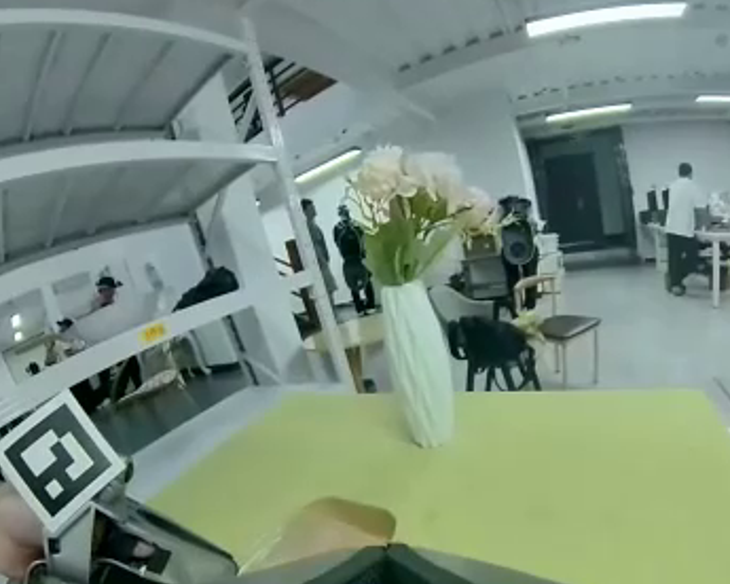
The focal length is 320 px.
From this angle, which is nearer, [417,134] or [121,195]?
[121,195]

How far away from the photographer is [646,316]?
8.164 feet

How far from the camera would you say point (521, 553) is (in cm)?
19.5

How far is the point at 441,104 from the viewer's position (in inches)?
170.28

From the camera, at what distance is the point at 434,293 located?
164.6 centimetres

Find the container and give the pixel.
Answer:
[320,532]

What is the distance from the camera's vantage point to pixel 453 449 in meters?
0.38

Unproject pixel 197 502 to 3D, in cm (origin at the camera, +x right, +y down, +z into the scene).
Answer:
(-27.9, 31.7, 40.6)

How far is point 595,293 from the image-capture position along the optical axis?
353.8 cm

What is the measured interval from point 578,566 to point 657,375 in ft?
7.22

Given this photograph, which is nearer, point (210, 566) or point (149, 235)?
point (210, 566)

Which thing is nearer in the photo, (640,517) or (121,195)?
(640,517)

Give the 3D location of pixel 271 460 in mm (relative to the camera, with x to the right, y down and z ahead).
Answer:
(-163, 275, 477)

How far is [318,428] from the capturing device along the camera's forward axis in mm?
547

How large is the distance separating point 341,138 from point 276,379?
4.15 meters

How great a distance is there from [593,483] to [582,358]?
2272 mm

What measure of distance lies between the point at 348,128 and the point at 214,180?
390.0 centimetres

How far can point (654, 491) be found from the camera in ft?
0.66
